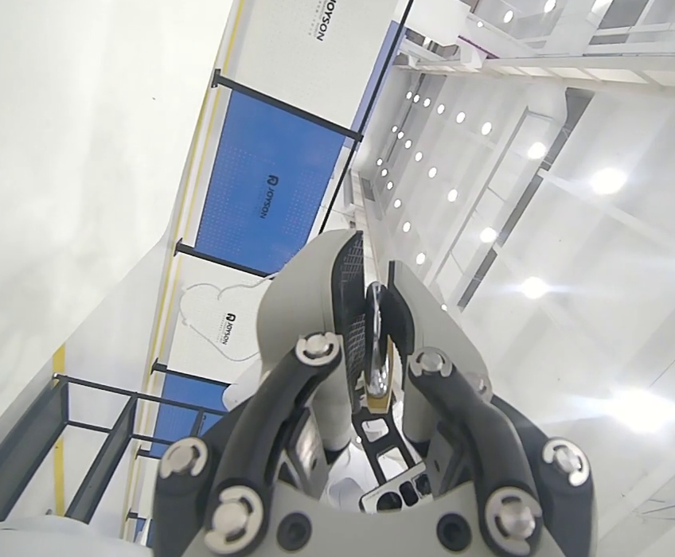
**Depth to the spot at <368, 95>, please. Roughly is fine. Tell me briefly.**
Estimated at 2.9 m.

**Distance of the spot at <548, 242> from camera < 4 m? (yes/no)**
no

**I'd like to know the distance between the spot at <548, 242> and the spot at <517, 106>. Roughly is fine. Tell me briefly.**
They're about 4.4 m apart.

**Would you say the spot at <610, 181> or the spot at <150, 161> is farther from the camera? Tell me briefly.**
The spot at <610, 181>, it's more distant.

**What's the spatial distance between the spot at <610, 181> and the spot at <368, 95>? Roughly is fine. Tell me briefly.**
Just about 6.6 m.

